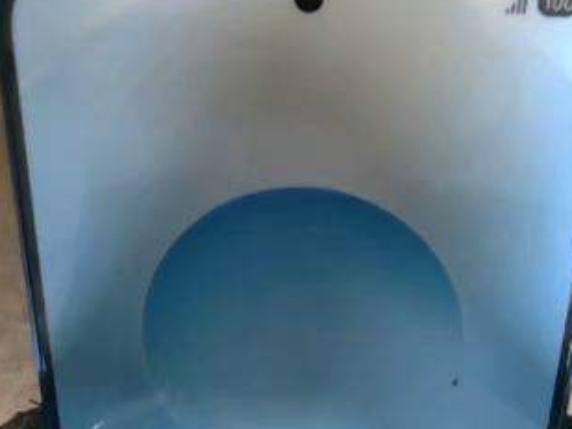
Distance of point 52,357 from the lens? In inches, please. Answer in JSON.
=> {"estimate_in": 3.3}
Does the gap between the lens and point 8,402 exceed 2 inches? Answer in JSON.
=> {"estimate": true}
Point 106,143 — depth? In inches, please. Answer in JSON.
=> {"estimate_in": 2.9}
